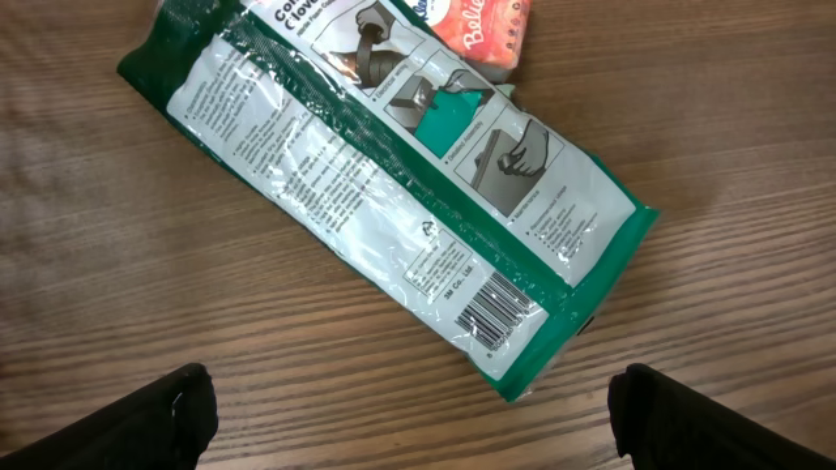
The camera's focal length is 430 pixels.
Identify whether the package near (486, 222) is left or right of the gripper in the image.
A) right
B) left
A) right
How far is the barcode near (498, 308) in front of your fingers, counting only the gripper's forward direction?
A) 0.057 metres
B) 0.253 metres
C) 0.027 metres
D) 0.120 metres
D) 0.120 metres
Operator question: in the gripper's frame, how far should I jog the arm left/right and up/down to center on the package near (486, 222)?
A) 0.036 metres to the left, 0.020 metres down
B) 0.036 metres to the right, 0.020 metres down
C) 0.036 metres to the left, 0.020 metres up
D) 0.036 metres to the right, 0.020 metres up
B) 0.036 metres to the right, 0.020 metres down
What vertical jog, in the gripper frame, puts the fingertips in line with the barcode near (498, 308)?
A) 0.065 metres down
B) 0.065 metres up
A) 0.065 metres down
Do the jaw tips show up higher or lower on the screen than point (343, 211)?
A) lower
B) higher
A) lower
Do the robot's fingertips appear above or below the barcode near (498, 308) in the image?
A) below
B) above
A) below
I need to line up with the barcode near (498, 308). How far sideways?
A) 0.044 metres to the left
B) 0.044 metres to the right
B) 0.044 metres to the right
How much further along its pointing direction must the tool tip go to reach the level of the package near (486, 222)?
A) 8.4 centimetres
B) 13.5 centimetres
B) 13.5 centimetres
